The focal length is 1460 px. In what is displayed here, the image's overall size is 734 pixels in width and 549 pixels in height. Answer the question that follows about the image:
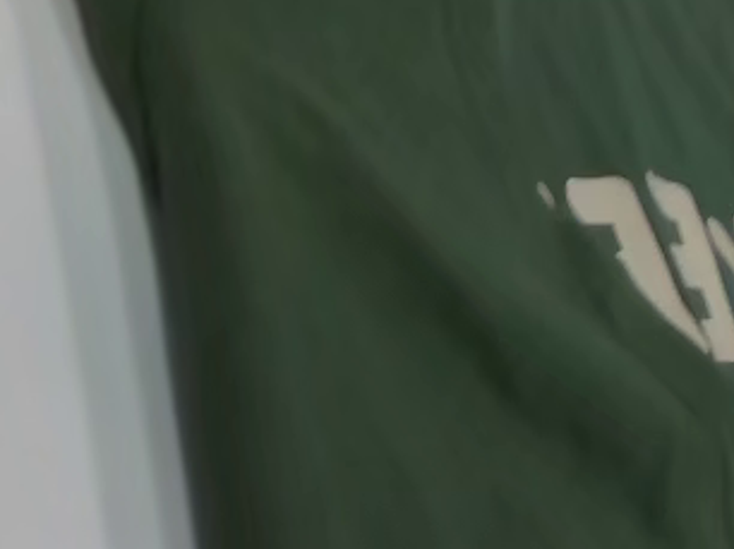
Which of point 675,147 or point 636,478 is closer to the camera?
point 636,478

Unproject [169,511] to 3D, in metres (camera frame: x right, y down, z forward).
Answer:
(-0.028, 0.034, 0.210)

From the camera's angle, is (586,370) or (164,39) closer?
(164,39)

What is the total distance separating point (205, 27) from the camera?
238 mm

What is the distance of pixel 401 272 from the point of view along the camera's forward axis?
0.849 feet

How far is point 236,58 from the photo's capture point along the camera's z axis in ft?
0.79

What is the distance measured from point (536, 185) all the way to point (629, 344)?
0.04 m

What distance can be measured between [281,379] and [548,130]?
0.481 feet

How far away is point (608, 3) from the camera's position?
0.41 meters

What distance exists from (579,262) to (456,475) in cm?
8.0

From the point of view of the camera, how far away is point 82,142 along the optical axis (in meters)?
0.23

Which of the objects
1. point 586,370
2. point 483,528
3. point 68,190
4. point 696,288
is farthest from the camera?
point 696,288

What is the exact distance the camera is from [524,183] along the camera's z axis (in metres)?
0.32

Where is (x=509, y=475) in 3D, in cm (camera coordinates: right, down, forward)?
(2.6, 3.7, 26.6)

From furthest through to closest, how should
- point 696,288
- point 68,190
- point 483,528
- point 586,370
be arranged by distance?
point 696,288, point 586,370, point 483,528, point 68,190

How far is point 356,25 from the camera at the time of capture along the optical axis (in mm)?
278

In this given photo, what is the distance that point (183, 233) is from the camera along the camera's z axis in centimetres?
22.6

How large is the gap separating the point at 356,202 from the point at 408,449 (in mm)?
44

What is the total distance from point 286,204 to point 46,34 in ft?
0.15

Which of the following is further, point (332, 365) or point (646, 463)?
point (646, 463)

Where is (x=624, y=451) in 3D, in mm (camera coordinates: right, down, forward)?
(52, 36, 293)

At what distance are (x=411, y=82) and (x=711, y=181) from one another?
16.0 cm

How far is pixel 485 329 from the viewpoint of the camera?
271 mm
